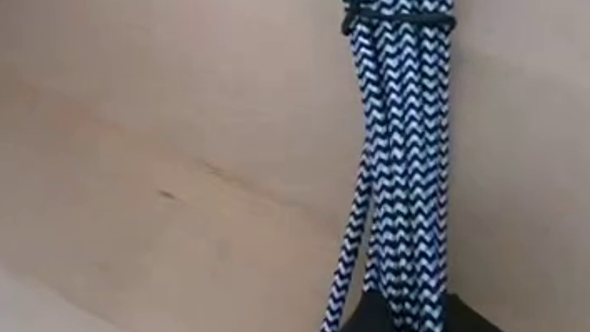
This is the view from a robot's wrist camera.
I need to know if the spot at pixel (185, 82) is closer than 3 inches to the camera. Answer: No
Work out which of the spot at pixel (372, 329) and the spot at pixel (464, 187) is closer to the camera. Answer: spot at pixel (372, 329)
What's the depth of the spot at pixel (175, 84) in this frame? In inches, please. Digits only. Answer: 5.4
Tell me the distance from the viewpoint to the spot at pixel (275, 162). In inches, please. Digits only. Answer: 5.0
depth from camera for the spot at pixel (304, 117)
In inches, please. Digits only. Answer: 4.9
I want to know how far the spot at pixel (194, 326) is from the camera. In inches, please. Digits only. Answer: 5.0
